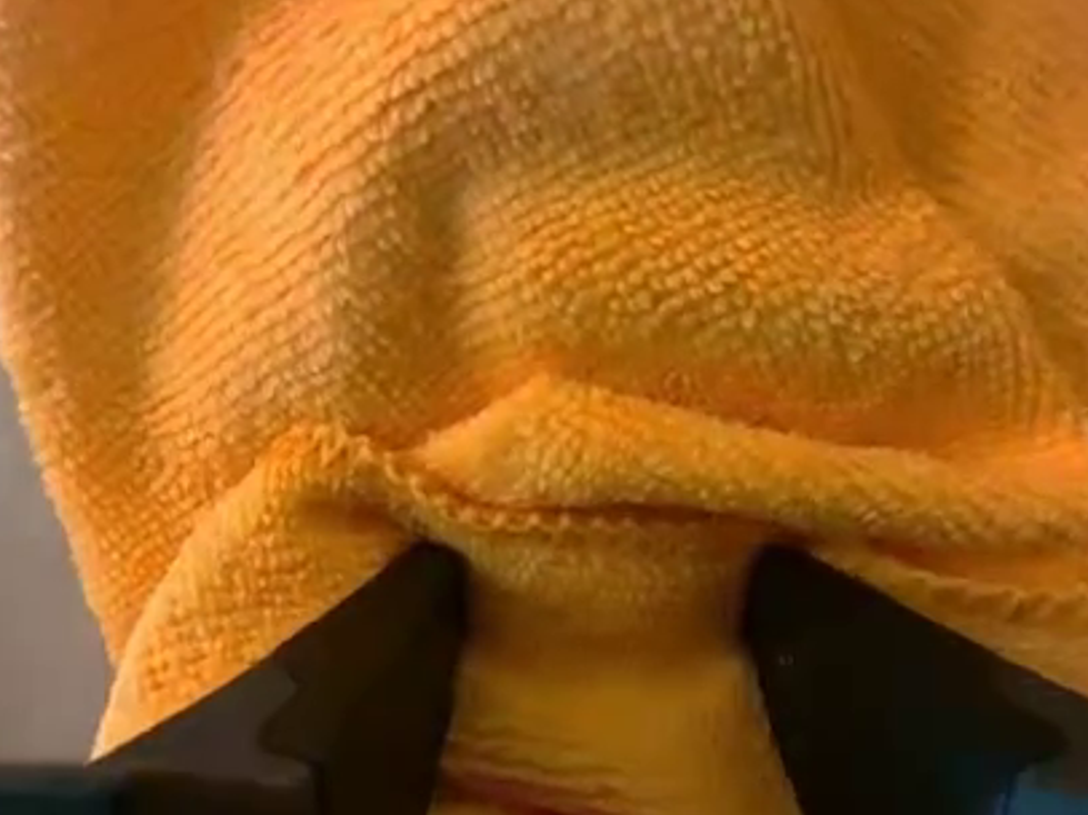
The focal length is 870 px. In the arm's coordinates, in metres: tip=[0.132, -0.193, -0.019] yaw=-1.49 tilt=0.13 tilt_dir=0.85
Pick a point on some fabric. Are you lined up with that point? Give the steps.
Fabric: pixel (604, 258)
Going straight down, the gripper lands at: (597, 576)
Gap right in the image ≈ 0.000 m
Gap up in the image ≈ 0.040 m
Image right, in the arm's axes = (cos(yaw), sin(yaw)) = (cos(-1.49), sin(-1.49)) = (0.081, -0.997)
Image up, in the arm's axes = (-sin(yaw), cos(yaw)) = (0.997, 0.081)
Move = gap right * image right + gap up * image up = 0.000 * (0.081, -0.997) + 0.040 * (0.997, 0.081) = (0.040, 0.003) m
Target = tip + move = (0.132, -0.193) + (0.040, 0.003) = (0.172, -0.190) m
Length of the move = sqrt(0.040^2 + 0.003^2) = 0.040 m
Lined up (within 0.02 m)? 0.040 >= 0.02, so no
